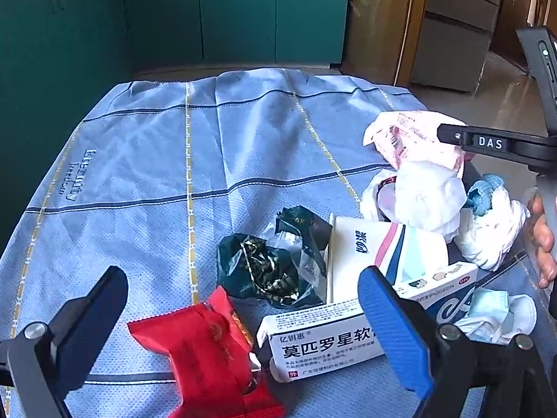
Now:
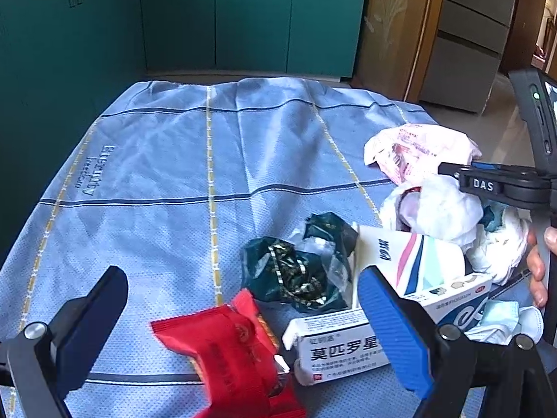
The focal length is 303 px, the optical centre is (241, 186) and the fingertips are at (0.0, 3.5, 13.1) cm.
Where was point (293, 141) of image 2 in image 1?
[271, 133]
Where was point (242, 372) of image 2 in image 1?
[213, 371]
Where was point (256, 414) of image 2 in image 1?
[232, 412]
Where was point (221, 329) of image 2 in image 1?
[195, 327]
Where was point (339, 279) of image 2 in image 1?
[311, 275]
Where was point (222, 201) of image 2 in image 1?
[200, 198]
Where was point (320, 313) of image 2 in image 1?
[293, 309]
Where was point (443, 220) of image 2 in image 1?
[421, 211]
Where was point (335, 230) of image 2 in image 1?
[304, 224]
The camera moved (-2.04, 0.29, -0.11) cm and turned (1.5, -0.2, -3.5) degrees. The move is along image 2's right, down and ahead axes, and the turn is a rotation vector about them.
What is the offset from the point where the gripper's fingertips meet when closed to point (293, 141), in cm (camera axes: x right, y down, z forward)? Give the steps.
Same point in image 1: (271, 133)
Lens distortion: small
With the camera's turn undone = (271, 133) rotated by (-1.5, 0.2, 3.5) degrees = (275, 143)
Disparity in x = 275 - 293 = -18 px
Pixels from centre = 275 - 241 = 34 px
Depth = (focal length · move right - pixels from centre · move ahead) / disparity = (303 · (-2.04) - 34 · (-0.11)) / (-18) = (-618.12 - (-3.74)) / (-18) = -614.38 / (-18) = 34.1 cm
Right of the camera = (x - centre x) · depth / focal length = (293 - 241) · 34.1 / 303 = 5.9 cm
Down from the camera = (y - centre y) · depth / focal length = (141 - 186) · 34.1 / 303 = -5.1 cm
From the fingertips = (right, down, depth) - fingertips = (5.9, -5.1, 34.1) - (0.0, 3.5, 13.1) = (5.9, -8.6, 21.0) cm
Would the fingertips close on that exact spot? no
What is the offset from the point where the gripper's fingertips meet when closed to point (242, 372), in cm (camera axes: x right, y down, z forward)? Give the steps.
Same point in image 1: (213, 371)
Lens distortion: too large to triangulate
Estimated depth ≈ 13.6 cm
Right of the camera ≈ 0.0 cm
Down from the camera ≈ 9.6 cm
From the fingertips = (right, down, depth) - fingertips = (0.0, 9.6, 13.6) - (0.0, 3.5, 13.1) = (0.0, 6.1, 0.5) cm
Would the fingertips close on that exact spot? no
